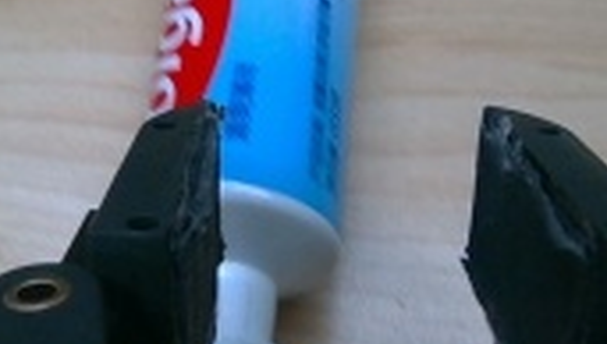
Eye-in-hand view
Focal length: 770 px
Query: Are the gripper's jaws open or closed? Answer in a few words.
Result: Wide open
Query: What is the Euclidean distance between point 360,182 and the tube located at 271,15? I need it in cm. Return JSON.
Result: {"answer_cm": 4.2}
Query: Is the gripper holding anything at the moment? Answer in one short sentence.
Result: No, there is nothing gripped between its jaws.
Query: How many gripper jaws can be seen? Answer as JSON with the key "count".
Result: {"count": 2}
